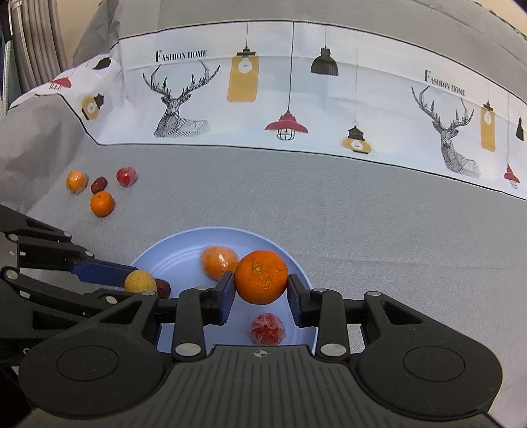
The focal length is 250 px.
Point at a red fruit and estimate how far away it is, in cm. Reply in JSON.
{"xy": [267, 330], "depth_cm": 19.1}
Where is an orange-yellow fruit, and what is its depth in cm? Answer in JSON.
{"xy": [260, 274], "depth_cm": 13.7}
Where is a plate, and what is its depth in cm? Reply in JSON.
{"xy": [173, 260], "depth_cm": 26.2}
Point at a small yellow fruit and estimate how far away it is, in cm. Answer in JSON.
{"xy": [140, 281], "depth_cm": 16.1}
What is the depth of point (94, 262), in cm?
14.4
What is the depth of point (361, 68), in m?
0.413
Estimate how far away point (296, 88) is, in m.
0.448
